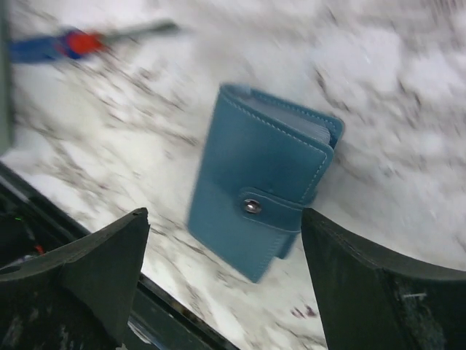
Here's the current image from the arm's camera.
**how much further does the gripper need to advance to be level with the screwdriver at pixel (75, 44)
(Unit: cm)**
Approximately 13 cm

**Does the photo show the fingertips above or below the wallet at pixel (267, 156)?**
Below

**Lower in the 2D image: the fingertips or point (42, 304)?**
Point (42, 304)

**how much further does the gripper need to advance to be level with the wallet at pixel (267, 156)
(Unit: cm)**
Approximately 2 cm

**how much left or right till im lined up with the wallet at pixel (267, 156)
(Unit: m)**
Right 0.02 m

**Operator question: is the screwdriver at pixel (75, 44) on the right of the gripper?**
No

